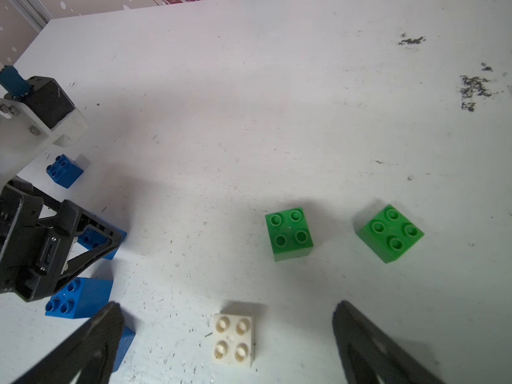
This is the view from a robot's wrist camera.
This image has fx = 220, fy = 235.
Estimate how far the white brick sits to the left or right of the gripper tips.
Right by 3 mm.
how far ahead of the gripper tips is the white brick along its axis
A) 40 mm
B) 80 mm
A
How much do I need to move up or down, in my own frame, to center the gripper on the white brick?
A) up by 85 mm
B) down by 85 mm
B
